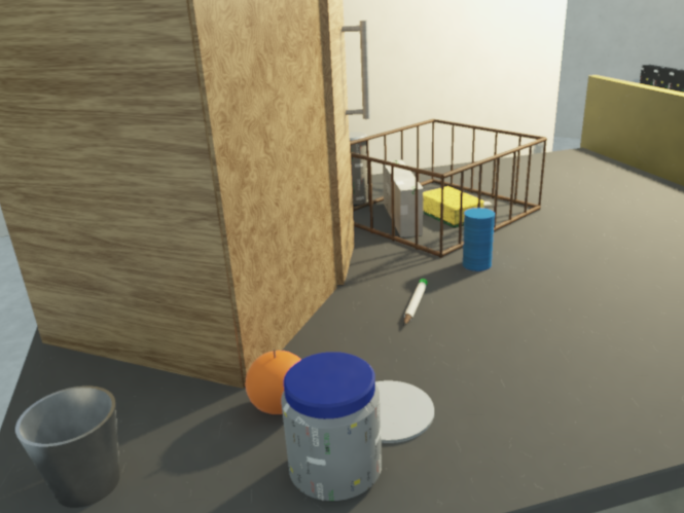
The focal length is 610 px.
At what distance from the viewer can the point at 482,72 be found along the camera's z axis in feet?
4.949

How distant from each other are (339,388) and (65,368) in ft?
1.311

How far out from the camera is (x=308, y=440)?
48.7 centimetres

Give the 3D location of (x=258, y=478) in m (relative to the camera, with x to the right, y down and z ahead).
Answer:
(-0.075, 0.200, 0.545)

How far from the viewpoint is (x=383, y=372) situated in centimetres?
68.1

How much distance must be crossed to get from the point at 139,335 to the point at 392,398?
0.298 meters

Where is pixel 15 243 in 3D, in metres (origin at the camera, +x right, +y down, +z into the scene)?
(-0.381, -0.015, 0.717)

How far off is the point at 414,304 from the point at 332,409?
0.344 meters

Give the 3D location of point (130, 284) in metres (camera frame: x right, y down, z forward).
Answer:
(-0.232, 0.031, 0.671)

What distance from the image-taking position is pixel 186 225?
0.604 meters

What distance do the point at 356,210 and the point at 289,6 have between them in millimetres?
539

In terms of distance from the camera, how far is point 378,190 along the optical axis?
4.137 feet

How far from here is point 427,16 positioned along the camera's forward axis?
1419 mm

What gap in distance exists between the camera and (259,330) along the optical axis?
2.223ft

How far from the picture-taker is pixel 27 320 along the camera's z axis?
212.0 centimetres

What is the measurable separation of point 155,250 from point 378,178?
77.2 centimetres

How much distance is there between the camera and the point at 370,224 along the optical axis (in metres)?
1.046

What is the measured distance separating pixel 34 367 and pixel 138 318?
0.509ft
